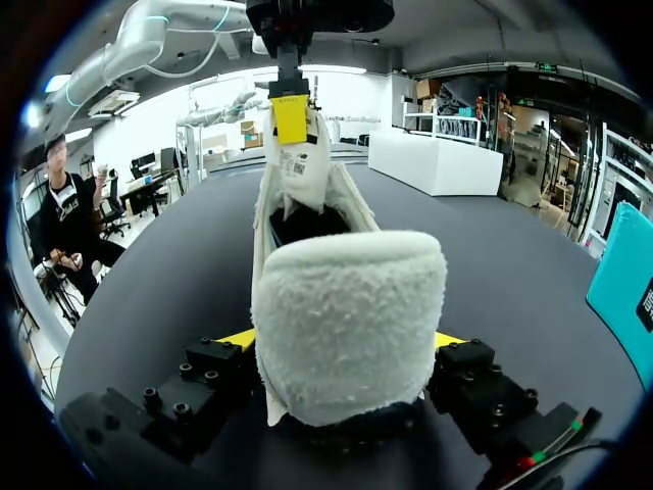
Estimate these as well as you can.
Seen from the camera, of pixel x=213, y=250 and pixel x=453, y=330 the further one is pixel x=213, y=250.
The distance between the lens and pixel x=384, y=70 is 355.4 cm.
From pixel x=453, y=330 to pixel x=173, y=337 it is 24.0 cm.
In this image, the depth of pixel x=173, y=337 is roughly 13.3 cm.
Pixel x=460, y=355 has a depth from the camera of 6.8 cm.
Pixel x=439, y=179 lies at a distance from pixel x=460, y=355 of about 47.2 cm.
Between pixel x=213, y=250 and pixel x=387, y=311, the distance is 27.7 cm.
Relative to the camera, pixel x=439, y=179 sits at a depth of 44.9 cm.
